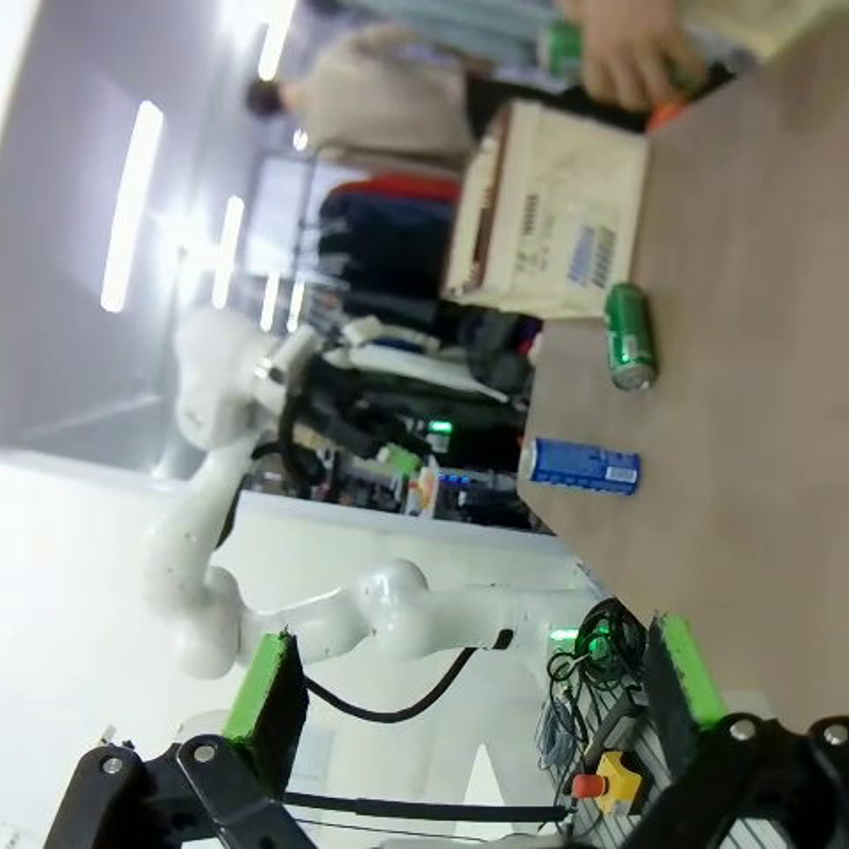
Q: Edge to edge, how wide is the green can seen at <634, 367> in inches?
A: 2.0
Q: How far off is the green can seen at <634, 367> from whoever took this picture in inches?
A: 26.7
